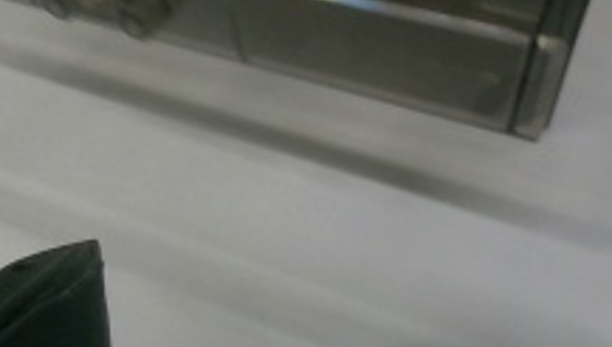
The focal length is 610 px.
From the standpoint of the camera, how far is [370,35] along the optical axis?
0.142 m

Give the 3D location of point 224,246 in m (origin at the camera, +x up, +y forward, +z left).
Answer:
(-0.026, 0.214, 0.028)

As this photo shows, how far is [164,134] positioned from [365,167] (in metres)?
0.082

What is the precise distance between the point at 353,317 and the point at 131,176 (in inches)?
4.08

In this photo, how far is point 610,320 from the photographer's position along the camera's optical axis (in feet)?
0.605

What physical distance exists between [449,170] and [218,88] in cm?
10.4

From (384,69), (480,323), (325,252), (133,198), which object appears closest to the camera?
(384,69)

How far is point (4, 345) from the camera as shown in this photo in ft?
0.211

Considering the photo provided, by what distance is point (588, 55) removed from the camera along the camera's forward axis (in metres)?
0.265

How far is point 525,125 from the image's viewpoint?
141 mm

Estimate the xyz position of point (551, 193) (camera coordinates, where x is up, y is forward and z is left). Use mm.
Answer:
(-7, 218, -90)

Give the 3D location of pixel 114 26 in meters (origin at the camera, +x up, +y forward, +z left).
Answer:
(0.038, 0.166, 0.049)

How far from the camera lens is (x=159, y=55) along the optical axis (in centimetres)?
28.2

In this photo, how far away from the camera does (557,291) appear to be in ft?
0.631

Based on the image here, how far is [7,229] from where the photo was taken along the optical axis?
0.225 m

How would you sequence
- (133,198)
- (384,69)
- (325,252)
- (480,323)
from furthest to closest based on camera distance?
(133,198)
(325,252)
(480,323)
(384,69)

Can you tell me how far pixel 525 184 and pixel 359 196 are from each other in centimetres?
6.1

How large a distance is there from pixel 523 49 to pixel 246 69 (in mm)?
164

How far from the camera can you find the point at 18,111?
265 mm

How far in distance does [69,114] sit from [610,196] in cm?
21.6

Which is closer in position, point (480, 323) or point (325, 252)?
point (480, 323)

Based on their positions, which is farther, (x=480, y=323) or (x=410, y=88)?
(x=480, y=323)

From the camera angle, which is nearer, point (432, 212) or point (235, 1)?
point (235, 1)
